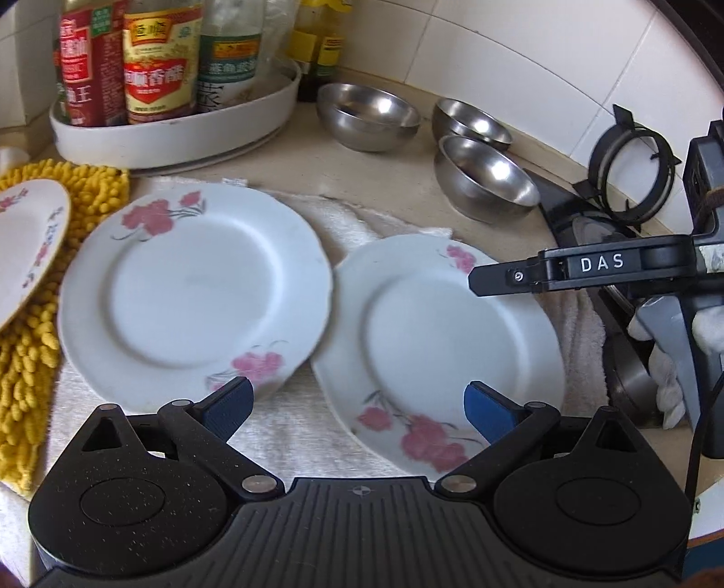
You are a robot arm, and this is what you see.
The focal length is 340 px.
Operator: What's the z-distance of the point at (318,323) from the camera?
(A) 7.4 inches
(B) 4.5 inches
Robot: A
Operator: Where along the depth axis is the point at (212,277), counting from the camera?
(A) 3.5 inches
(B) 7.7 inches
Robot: B
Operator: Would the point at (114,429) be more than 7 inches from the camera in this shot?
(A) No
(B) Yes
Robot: A
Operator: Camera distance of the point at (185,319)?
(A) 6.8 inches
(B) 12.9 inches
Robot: A
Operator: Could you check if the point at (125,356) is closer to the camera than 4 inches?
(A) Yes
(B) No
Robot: B
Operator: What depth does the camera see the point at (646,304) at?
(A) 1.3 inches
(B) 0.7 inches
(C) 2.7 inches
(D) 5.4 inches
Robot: D
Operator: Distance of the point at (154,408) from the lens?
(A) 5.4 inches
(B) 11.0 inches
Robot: A
